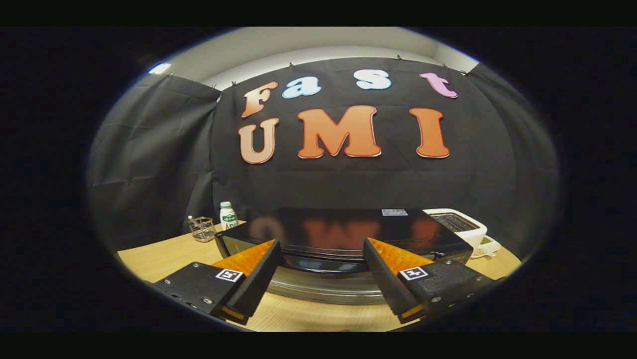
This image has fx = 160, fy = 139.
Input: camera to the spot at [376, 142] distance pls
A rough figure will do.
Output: 68 cm
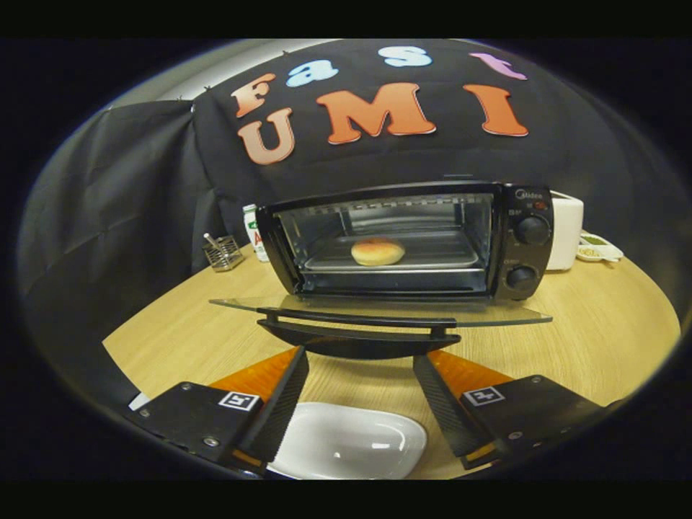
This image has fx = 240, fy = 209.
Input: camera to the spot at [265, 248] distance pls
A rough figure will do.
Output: 33 cm
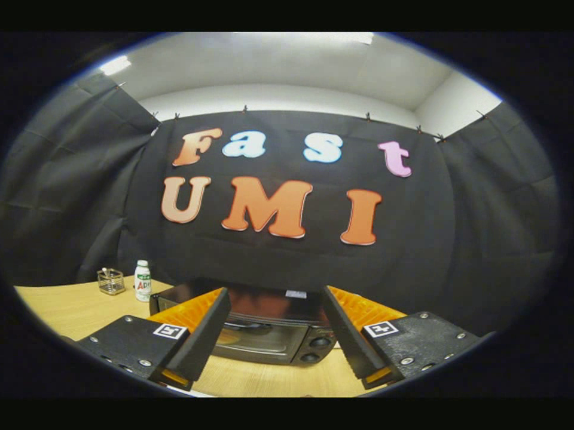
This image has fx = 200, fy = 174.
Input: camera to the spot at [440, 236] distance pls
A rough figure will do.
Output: 82 cm
